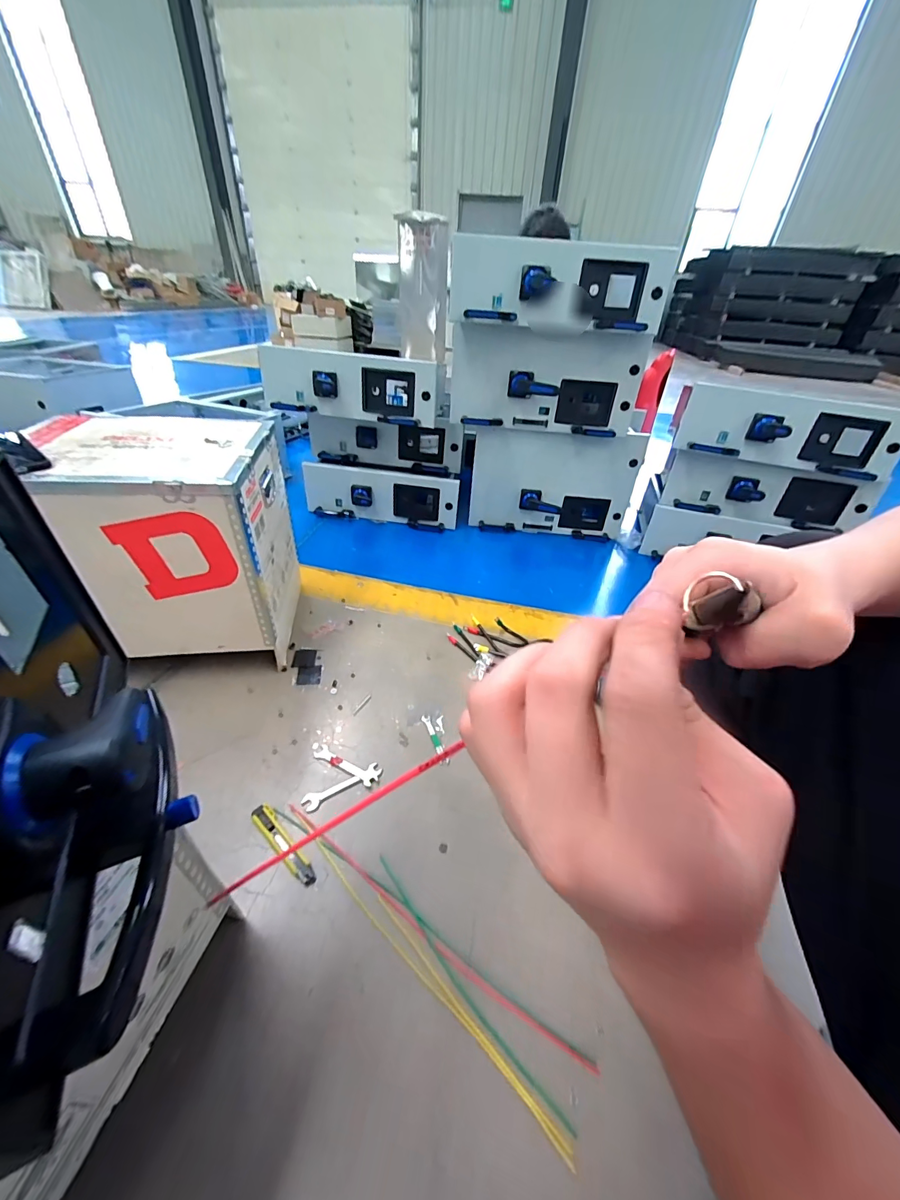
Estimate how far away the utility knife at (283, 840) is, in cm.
68.1
